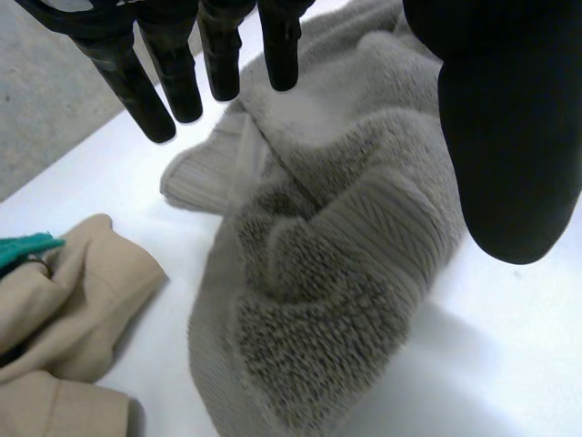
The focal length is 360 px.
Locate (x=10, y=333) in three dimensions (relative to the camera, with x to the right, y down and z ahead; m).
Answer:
(-0.144, 0.057, 0.181)

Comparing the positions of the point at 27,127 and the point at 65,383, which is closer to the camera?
the point at 65,383

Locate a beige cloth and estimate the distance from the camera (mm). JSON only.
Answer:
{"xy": [83, 291], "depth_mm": 214}

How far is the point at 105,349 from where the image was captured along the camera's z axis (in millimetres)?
209

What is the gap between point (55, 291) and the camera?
19.4cm

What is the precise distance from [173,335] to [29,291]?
79 millimetres

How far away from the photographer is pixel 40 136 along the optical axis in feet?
1.633

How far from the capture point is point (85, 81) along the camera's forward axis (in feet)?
1.631

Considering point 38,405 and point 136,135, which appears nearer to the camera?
point 38,405

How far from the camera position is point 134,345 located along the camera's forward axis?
0.707ft

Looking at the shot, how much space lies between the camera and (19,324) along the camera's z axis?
0.601 ft

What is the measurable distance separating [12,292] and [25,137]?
0.407 metres

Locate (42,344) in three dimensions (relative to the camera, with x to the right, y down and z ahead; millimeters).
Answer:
(-134, 66, 190)

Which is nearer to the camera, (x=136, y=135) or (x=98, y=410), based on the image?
(x=98, y=410)

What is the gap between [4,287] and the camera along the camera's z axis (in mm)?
191

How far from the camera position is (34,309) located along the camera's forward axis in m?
0.187

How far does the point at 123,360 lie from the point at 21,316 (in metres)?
0.059

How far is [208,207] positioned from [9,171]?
399mm
